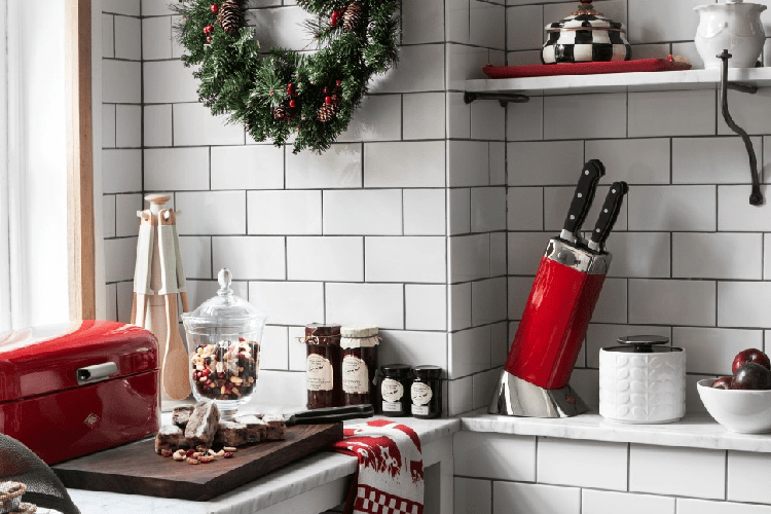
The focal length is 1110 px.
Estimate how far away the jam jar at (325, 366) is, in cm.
223.6
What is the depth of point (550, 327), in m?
2.174
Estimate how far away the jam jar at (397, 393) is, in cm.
219.3
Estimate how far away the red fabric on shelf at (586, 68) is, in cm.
211.9
